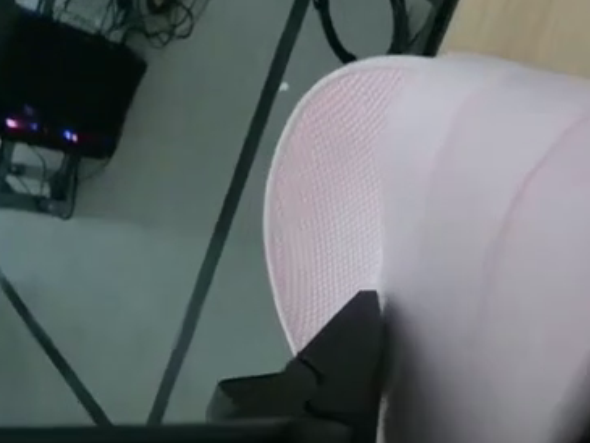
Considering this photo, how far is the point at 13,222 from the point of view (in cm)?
283.5

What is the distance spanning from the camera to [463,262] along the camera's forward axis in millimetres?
81

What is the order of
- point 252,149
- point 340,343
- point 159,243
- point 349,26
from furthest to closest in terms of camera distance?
point 159,243, point 252,149, point 349,26, point 340,343

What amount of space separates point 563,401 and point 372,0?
1.428 metres

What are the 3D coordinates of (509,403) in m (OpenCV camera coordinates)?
(0.028, 0.024, 0.065)

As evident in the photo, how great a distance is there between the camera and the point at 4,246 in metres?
2.879

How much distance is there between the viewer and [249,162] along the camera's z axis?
1.693m

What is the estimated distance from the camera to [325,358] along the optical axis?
0.076 m

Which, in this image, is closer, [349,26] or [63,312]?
[349,26]

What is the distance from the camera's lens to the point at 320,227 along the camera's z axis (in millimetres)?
138

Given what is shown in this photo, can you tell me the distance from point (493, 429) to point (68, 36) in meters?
2.249

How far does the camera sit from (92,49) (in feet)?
6.859

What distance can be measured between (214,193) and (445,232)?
1738 millimetres

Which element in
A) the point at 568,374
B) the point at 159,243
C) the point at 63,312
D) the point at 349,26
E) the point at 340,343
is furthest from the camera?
the point at 63,312

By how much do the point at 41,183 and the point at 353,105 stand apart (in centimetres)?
259.3

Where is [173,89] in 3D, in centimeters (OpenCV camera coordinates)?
(-44.2, -49.1, 203.8)

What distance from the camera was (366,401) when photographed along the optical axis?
6.6 centimetres

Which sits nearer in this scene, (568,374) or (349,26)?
(568,374)

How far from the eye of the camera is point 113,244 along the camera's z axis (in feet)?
7.171

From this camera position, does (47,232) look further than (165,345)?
Yes

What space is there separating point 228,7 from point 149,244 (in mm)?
898

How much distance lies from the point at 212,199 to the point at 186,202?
14.2cm

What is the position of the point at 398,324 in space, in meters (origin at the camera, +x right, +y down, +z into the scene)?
(0.019, 0.018, 0.092)
